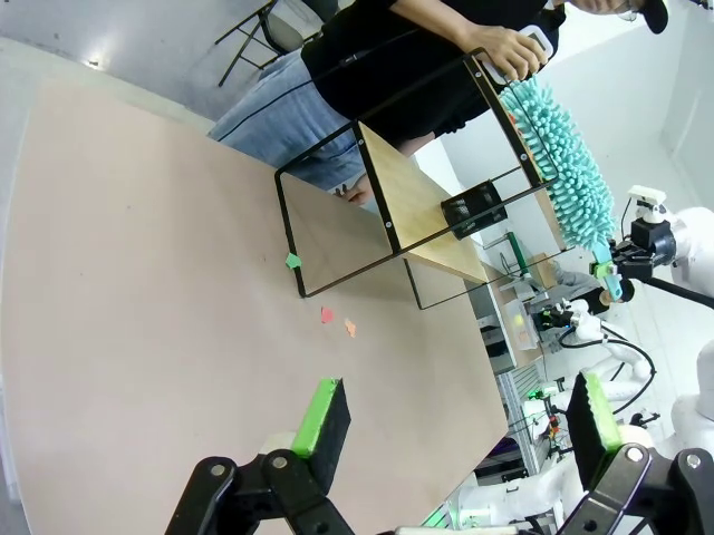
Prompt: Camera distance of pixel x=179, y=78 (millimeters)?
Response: 1621 mm.

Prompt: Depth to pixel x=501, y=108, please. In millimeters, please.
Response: 429 mm.

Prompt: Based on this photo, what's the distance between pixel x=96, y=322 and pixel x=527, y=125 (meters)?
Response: 0.540 m.

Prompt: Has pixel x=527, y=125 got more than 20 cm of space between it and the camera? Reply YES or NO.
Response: YES.

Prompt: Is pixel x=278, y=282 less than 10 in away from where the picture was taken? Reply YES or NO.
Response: NO.

